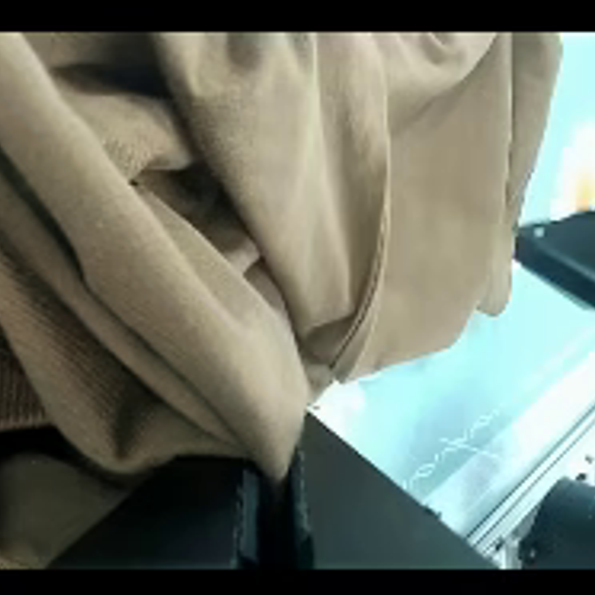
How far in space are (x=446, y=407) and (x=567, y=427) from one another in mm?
198

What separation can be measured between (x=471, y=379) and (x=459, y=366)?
0.019 m

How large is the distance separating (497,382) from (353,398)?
154 millimetres

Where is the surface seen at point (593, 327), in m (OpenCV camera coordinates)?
(0.232, 0.024, 0.606)

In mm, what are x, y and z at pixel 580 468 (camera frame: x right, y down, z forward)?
(224, 136, 611)

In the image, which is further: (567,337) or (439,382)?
(567,337)

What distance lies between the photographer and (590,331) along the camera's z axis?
601 mm

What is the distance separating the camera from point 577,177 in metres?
0.539

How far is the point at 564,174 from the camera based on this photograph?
522mm

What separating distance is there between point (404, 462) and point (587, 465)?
0.898 feet

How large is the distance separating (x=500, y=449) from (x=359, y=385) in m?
0.178

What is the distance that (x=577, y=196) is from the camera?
0.544 meters

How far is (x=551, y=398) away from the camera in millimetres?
562

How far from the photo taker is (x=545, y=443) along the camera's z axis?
0.564 m

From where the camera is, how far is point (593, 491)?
21.45 inches

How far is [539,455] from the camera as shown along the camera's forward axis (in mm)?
560

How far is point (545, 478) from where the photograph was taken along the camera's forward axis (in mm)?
553

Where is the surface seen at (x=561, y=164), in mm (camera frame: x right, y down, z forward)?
(175, -88, 515)

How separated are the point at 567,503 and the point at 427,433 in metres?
0.168
